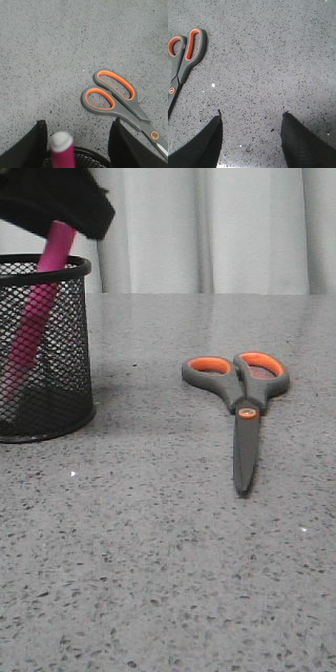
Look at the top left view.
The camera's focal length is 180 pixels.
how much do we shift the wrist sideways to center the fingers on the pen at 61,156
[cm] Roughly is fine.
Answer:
1 cm to the left, roughly.
